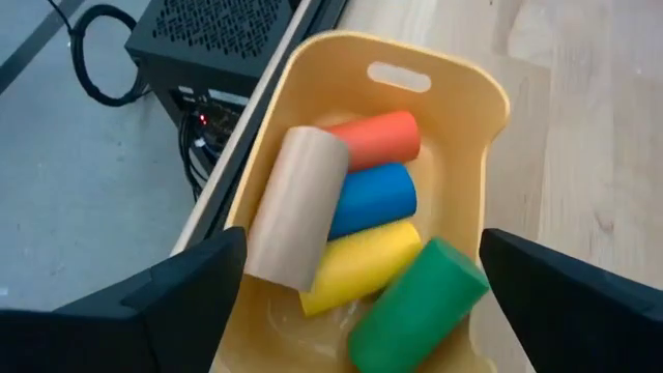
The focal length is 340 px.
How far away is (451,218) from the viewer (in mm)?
170

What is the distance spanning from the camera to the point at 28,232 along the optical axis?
2.954 ft

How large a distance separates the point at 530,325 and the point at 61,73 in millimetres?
1423

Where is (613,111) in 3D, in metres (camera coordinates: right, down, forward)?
(0.192, -0.054, 0.228)

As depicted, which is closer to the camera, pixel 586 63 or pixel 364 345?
pixel 364 345

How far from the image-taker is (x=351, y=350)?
0.14 meters

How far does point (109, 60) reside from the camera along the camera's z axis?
41.98 inches

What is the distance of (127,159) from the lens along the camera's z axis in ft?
3.26

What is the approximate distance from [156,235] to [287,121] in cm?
92.2

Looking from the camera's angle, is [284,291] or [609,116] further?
[609,116]

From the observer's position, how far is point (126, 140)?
3.323ft

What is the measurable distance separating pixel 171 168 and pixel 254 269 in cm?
99.8

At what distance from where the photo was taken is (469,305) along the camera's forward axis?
12.6 cm

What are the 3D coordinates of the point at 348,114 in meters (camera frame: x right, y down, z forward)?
(0.008, -0.042, 0.185)

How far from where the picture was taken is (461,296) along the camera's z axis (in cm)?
12.4

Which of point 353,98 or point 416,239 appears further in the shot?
point 353,98

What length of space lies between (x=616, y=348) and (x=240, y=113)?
0.62 metres

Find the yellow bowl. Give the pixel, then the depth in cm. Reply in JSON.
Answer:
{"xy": [487, 104], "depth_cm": 15.9}
